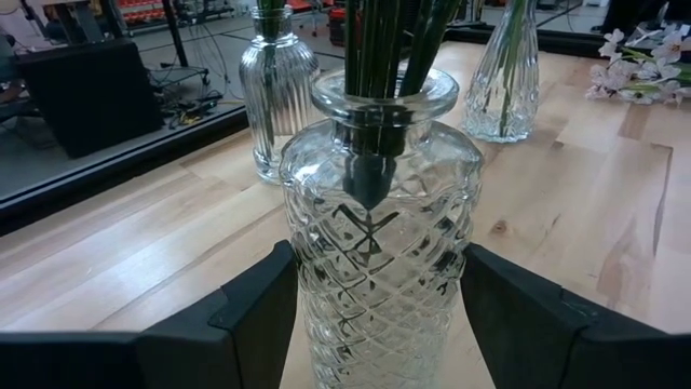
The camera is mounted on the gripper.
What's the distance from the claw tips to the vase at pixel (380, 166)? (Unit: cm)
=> approx. 3.7 centimetres
